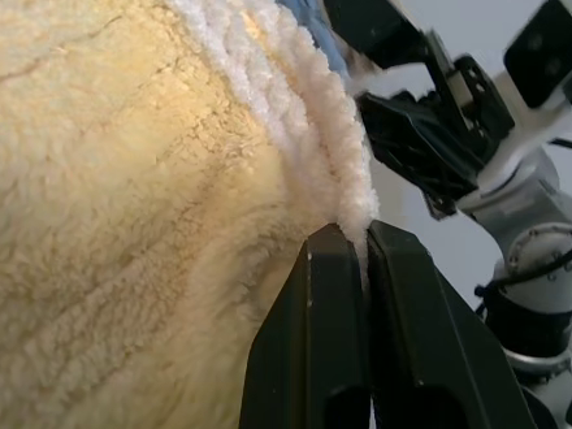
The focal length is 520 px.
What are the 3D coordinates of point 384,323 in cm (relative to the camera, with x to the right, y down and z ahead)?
(1.4, 1.6, 7.4)

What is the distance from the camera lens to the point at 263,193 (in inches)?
3.90

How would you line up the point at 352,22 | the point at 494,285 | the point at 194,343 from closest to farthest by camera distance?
1. the point at 194,343
2. the point at 352,22
3. the point at 494,285

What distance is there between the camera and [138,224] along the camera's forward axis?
0.284 ft

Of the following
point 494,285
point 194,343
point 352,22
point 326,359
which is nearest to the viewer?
point 326,359

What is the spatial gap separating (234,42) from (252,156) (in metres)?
0.03

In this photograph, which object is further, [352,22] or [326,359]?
[352,22]

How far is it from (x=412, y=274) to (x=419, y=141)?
15.9cm

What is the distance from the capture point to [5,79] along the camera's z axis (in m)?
0.08

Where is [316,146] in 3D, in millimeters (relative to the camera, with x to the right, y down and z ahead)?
(6, -14, 104)

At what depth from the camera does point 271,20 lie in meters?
0.11

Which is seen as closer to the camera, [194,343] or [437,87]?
[194,343]

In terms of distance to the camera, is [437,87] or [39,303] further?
[437,87]

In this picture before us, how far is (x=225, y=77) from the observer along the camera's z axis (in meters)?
0.10

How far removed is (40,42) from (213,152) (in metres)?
0.04

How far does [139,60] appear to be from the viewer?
0.324ft

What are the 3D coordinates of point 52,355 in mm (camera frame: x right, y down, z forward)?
(-34, 20, 75)

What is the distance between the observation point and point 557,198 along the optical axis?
0.30 metres

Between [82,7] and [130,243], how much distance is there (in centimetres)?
4.5

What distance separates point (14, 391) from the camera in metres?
0.07

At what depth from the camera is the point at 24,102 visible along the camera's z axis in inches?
3.16

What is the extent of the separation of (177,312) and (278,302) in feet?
0.07
